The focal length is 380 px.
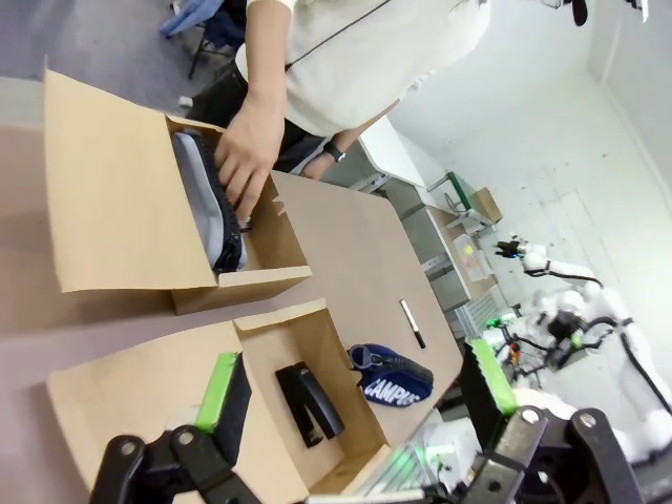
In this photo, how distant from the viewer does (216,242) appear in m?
0.42

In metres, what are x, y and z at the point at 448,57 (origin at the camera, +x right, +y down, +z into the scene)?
(0.238, -0.422, 0.703)

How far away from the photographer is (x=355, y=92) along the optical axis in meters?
0.74

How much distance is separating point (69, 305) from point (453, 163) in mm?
3575

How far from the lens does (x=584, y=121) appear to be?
2.82 meters

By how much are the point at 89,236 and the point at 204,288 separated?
156 millimetres

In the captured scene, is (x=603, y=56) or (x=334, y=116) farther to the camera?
(x=603, y=56)

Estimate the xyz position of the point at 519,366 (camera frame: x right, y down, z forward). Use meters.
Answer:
(1.229, 0.734, 2.284)

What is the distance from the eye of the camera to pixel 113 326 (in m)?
0.36

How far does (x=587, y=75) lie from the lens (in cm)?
276.8

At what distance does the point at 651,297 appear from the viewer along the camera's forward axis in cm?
246.3

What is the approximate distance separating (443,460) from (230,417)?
1017 mm

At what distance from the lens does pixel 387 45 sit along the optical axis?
0.66 meters

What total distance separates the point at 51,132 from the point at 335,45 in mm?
562

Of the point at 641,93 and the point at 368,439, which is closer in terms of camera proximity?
the point at 368,439

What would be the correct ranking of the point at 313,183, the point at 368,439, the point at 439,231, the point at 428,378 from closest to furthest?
the point at 368,439 < the point at 428,378 < the point at 313,183 < the point at 439,231

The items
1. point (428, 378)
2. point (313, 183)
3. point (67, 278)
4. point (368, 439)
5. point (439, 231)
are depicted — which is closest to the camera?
point (67, 278)

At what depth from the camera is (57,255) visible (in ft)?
0.74

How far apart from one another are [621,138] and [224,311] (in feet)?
11.97

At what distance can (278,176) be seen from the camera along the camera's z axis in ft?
2.49

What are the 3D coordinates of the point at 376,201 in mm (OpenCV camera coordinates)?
(123, -172, 1146)

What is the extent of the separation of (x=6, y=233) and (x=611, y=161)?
3.78 metres

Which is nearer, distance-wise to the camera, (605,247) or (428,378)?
(428,378)
